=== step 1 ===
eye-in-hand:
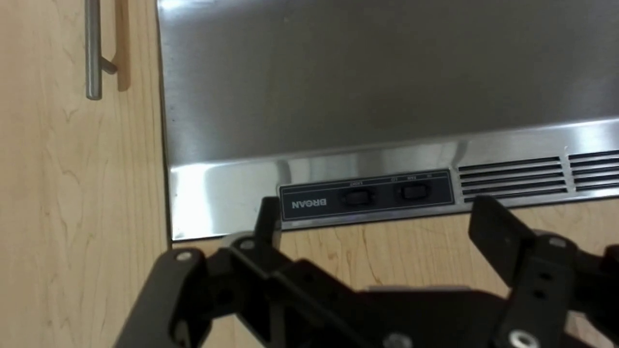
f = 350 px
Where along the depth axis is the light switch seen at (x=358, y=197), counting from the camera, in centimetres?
29.7
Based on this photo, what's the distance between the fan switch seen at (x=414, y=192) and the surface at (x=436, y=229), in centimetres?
3.6
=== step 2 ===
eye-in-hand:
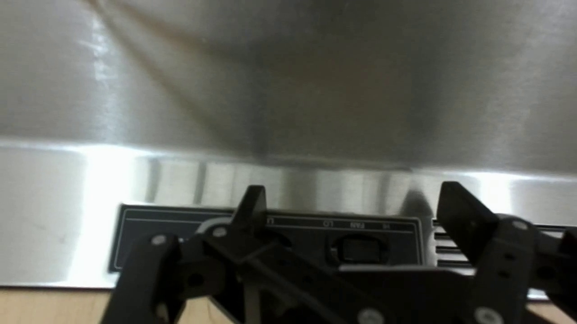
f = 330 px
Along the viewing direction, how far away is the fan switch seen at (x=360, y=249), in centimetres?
15.7
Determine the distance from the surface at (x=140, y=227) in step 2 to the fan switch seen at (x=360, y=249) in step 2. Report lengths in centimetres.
10.3
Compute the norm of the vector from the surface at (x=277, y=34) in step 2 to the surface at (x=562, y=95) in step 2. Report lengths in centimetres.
11.8
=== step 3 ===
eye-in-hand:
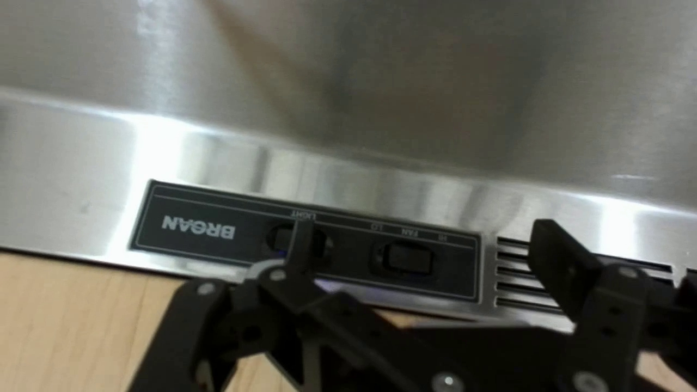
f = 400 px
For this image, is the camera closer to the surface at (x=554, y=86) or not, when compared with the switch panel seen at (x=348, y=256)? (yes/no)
Yes
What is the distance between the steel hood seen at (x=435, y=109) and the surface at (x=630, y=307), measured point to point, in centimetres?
9.2
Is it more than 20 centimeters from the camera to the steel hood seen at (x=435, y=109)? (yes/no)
No
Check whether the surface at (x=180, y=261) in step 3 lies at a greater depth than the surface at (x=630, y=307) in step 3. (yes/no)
Yes
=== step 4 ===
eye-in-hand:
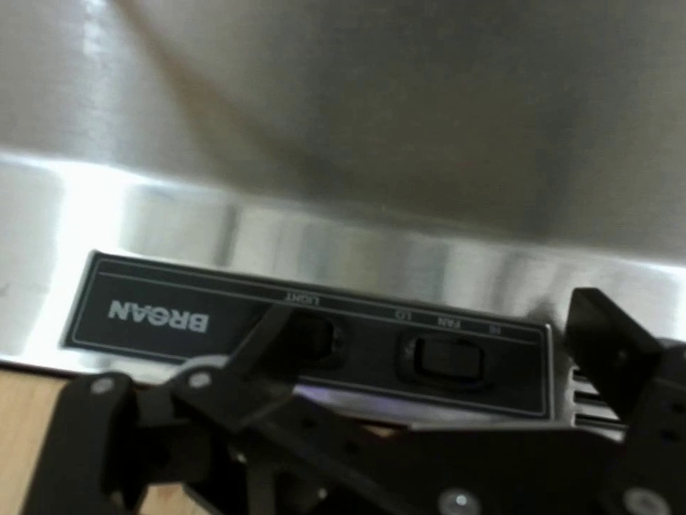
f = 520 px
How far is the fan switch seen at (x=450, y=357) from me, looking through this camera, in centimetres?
15.7
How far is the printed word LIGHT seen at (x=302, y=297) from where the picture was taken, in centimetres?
16.3
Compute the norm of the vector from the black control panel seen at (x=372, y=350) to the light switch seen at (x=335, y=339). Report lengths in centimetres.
1.2
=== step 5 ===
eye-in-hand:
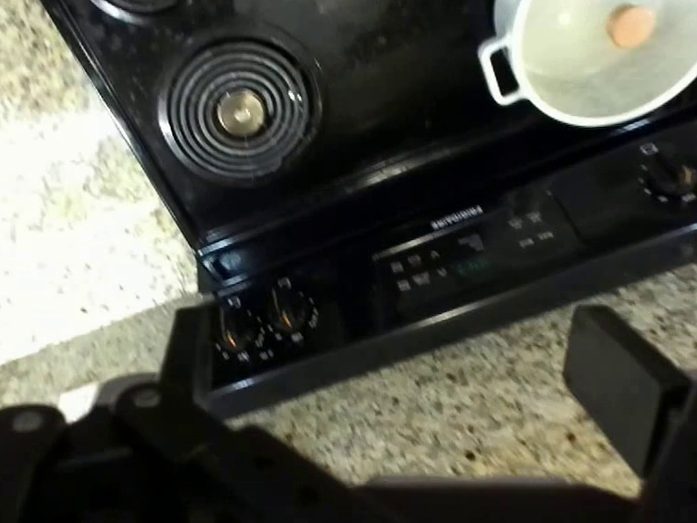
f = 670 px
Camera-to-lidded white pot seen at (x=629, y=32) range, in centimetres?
78.1
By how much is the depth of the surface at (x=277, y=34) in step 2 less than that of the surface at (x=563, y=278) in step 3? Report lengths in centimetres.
2.5
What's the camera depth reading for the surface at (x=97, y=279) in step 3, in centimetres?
15.8
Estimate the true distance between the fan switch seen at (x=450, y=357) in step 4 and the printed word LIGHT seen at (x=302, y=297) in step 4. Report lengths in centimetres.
4.8
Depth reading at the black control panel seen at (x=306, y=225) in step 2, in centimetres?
16.0
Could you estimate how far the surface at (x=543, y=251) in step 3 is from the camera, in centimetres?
15.1
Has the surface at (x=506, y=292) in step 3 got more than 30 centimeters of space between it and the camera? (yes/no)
No
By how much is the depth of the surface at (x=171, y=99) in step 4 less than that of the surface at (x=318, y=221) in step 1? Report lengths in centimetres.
15.0
